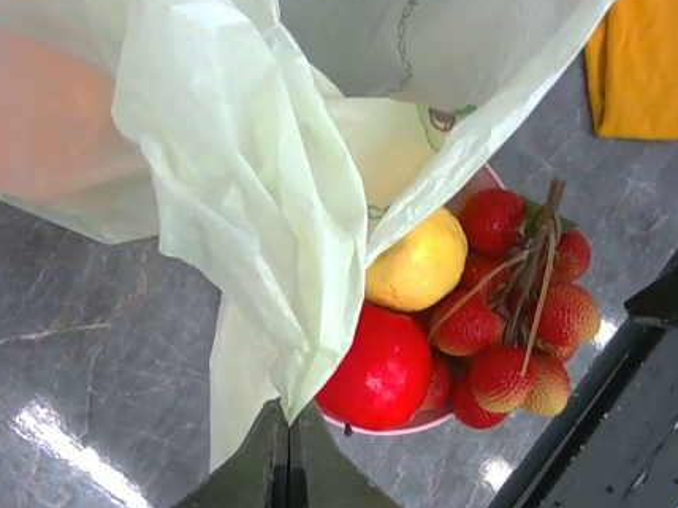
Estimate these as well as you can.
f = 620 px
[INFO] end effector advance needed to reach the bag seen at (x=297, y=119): 3.9 centimetres
